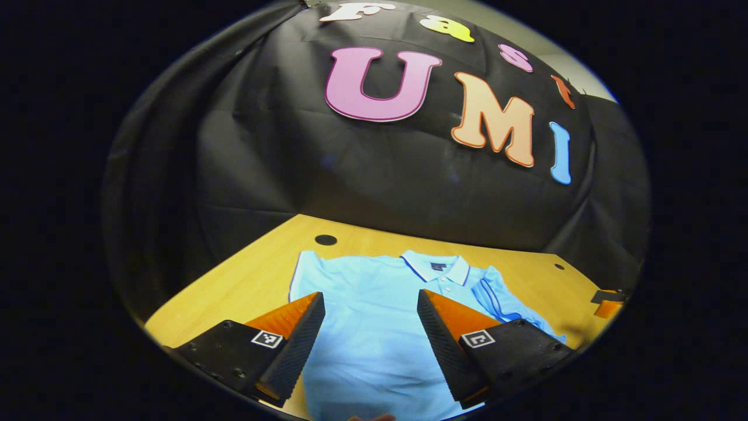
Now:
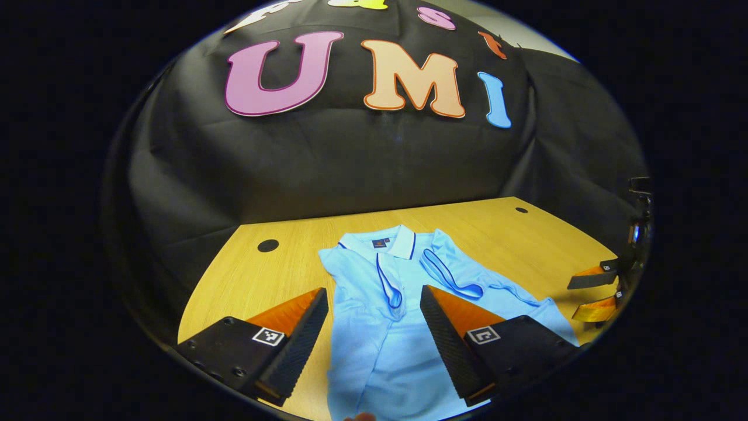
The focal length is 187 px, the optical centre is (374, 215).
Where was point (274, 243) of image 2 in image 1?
[333, 240]
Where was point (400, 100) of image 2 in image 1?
[481, 139]
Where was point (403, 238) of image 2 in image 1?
[459, 267]
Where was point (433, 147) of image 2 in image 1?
[500, 190]
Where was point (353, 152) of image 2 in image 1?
[431, 178]
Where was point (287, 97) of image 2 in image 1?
[385, 109]
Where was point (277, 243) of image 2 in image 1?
[335, 240]
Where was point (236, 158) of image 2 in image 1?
[319, 150]
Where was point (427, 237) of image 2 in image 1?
[479, 272]
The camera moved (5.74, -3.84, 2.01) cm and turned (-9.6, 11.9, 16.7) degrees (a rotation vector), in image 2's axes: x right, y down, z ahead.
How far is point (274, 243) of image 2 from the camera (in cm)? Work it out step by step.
Match in image 1: (333, 240)
Lens distortion: too large to triangulate
Estimated depth ≈ 38.6 cm
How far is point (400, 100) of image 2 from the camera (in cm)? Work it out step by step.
Match in image 1: (481, 139)
Lens distortion: too large to triangulate
Estimated depth ≈ 39.9 cm
